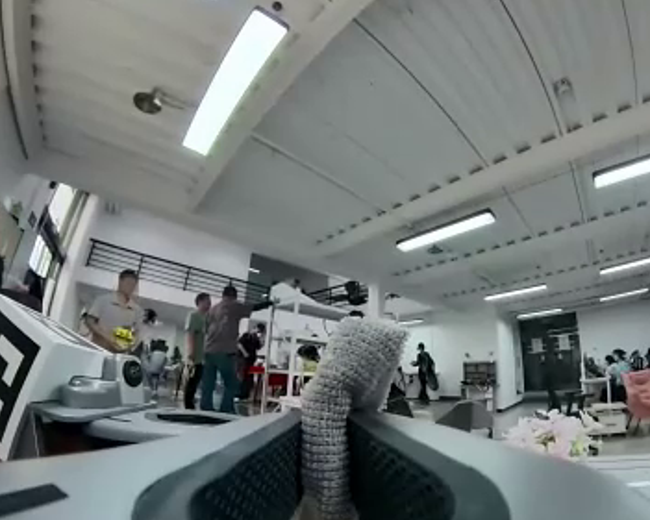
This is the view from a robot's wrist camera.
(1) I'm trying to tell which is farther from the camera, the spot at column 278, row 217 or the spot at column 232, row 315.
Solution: spot at column 278, row 217
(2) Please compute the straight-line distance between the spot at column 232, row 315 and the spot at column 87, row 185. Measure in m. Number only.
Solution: 2.27
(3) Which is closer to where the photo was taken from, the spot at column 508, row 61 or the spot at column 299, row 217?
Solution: spot at column 508, row 61
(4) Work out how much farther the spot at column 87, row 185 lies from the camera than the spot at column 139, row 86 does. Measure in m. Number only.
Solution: 0.79
